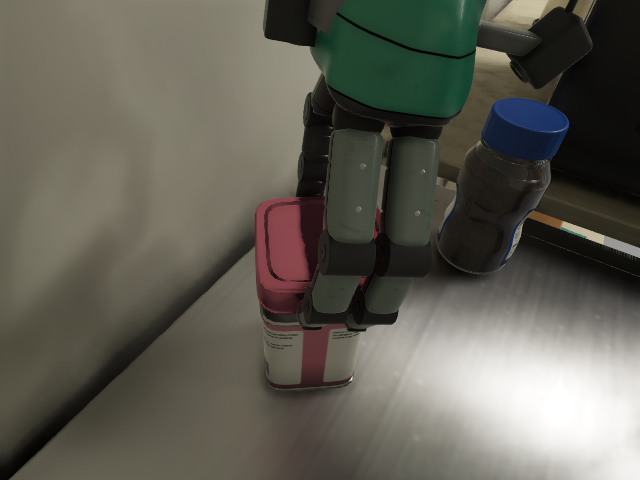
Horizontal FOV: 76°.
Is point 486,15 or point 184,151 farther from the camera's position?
point 486,15

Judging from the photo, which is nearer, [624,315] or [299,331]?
[299,331]

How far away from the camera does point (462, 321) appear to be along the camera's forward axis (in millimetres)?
396

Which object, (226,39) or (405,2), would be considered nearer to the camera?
(405,2)

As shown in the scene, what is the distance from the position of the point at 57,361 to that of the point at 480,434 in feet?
1.065

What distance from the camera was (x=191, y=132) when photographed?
0.332 meters

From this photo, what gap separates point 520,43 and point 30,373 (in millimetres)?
352

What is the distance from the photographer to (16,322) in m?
0.263

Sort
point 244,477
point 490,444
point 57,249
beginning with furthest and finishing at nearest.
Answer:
point 490,444 > point 244,477 > point 57,249

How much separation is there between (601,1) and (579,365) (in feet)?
1.266

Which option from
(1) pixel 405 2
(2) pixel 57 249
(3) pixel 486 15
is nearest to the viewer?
(1) pixel 405 2

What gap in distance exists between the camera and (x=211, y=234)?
414mm

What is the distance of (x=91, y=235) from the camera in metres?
0.287

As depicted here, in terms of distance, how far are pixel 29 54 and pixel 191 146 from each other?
0.449 feet

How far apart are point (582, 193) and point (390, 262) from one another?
0.532 m

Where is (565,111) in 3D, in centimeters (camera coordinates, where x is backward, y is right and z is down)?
(-52.6, 31.3, -16.4)

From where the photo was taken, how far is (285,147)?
47.4 centimetres

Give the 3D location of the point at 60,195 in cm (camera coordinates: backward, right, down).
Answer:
(-25.5, -16.0, -2.7)

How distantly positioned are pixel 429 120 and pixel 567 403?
12.50 inches

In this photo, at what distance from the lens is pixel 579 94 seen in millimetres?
507

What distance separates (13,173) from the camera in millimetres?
226

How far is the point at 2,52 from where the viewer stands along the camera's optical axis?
0.654 ft

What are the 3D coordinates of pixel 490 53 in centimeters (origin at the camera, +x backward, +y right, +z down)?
(-94.4, 39.0, -42.6)
